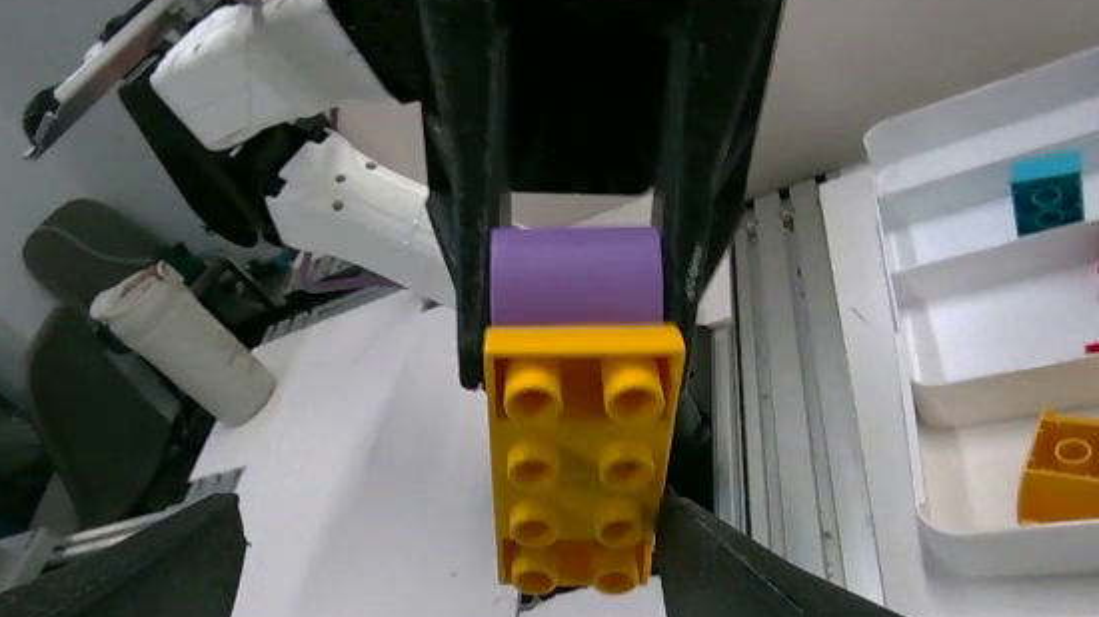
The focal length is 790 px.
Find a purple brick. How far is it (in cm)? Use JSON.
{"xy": [574, 274], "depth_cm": 14.4}
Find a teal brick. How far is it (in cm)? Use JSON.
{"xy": [1048, 194], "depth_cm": 42.8}
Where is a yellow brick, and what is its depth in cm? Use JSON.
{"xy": [586, 462], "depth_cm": 13.7}
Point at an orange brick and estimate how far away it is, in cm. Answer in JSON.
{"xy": [1064, 470], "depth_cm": 34.4}
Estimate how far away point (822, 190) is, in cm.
61.4
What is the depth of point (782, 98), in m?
0.633
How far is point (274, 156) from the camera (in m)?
0.472
